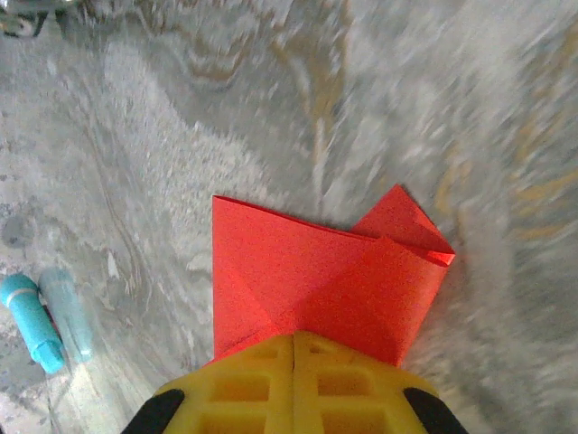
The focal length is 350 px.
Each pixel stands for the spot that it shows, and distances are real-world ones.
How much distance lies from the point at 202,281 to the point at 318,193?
2.82 inches

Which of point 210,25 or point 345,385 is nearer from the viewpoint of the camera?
point 345,385

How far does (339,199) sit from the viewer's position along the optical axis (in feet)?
0.268

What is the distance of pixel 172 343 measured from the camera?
0.169m

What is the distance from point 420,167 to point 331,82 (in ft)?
0.094

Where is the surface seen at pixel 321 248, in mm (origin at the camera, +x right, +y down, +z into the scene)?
(8, 7, 85)

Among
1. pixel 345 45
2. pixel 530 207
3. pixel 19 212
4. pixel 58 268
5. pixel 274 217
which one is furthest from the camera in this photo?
pixel 19 212

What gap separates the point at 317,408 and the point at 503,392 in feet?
0.107

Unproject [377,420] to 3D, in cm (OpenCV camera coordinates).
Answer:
(1.5, 3.4, 5.9)

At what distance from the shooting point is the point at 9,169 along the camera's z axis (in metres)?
0.635

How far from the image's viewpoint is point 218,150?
0.117 metres

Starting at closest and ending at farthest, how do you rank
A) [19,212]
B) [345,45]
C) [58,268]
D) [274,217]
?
[345,45] < [274,217] < [58,268] < [19,212]

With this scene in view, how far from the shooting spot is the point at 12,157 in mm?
579

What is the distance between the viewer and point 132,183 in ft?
0.590

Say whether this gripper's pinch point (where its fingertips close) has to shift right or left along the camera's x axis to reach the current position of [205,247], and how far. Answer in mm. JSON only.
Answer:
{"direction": "left", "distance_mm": 33}

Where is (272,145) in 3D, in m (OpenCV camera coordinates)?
(-0.005, -0.020, 0.097)

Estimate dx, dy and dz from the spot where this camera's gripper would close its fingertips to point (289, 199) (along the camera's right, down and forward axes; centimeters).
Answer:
(-0.1, -4.0, 0.1)

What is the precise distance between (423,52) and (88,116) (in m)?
0.226

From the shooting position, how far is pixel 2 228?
62.4 cm

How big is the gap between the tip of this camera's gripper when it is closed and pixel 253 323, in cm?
2.1

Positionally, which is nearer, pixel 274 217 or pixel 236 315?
pixel 274 217

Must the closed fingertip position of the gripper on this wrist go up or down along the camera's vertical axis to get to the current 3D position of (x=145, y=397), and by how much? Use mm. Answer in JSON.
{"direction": "down", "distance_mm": 74}

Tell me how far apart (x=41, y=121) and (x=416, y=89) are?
1.284ft

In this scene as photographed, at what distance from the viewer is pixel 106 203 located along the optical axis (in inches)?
8.63

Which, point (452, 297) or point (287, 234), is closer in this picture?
point (452, 297)

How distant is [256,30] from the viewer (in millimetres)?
95

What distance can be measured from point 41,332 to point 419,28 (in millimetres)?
527
